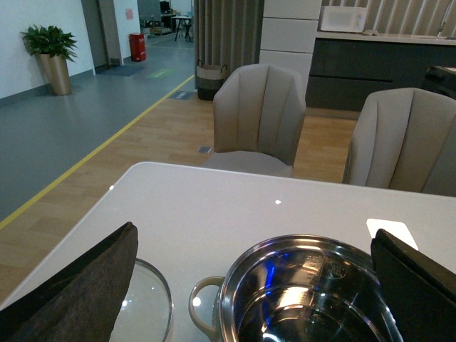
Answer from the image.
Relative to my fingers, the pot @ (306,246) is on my right.
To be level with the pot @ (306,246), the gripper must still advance 0.210 m.
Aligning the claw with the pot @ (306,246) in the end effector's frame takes 0.099 m to the right and 0.208 m down.
